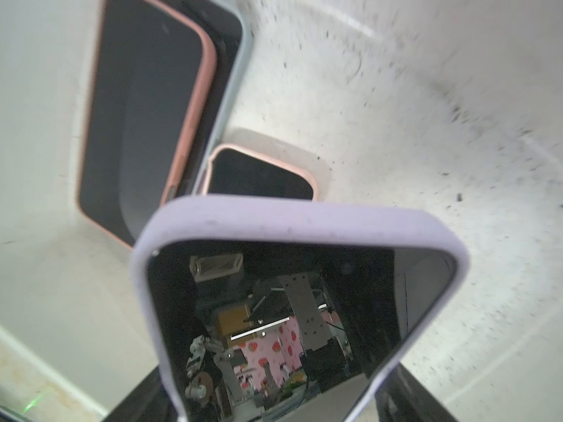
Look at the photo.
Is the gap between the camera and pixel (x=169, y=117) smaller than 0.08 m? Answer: No
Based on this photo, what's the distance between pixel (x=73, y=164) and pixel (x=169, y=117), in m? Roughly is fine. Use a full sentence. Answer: Going straight from pixel (x=73, y=164) to pixel (x=169, y=117) covers 0.09 m.
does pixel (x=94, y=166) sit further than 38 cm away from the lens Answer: No
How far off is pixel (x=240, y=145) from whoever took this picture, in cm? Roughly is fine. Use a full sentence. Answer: The depth of pixel (x=240, y=145) is 16 cm.
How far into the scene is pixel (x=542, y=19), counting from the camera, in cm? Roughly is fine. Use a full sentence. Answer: From the viewpoint of this photo, pixel (x=542, y=19) is 11 cm away.
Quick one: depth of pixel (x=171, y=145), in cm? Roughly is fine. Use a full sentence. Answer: The z-distance from the camera to pixel (x=171, y=145) is 16 cm.
